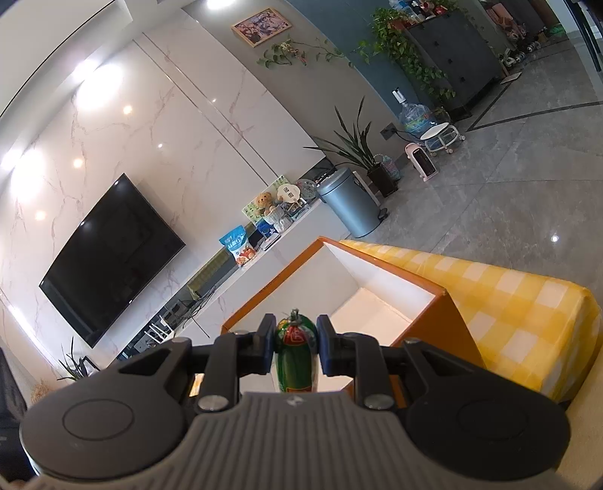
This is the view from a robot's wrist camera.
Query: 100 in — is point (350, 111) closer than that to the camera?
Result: yes
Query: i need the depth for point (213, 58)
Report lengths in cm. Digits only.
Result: 168
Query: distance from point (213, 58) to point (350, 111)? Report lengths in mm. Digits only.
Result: 1127
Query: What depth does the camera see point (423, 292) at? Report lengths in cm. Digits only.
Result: 18
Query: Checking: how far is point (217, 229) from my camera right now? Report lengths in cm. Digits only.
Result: 186
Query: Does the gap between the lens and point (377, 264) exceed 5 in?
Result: yes
